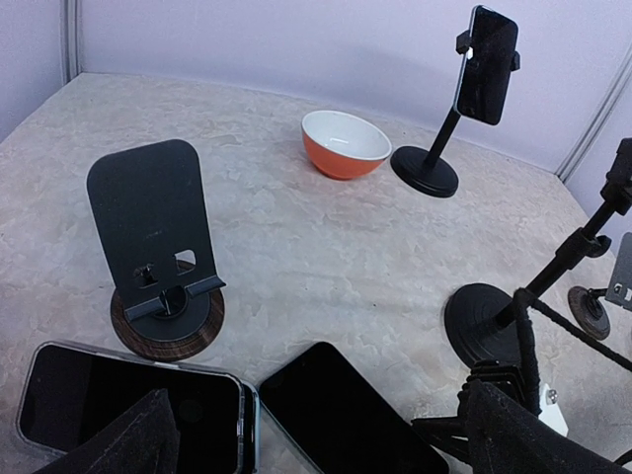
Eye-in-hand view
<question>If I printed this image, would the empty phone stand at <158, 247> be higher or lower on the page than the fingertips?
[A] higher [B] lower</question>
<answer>A</answer>
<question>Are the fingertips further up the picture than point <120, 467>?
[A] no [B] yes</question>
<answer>B</answer>
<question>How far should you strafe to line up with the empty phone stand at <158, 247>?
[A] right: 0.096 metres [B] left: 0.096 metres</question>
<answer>B</answer>
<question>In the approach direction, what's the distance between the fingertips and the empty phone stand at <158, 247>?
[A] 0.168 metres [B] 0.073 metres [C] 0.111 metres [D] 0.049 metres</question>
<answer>C</answer>
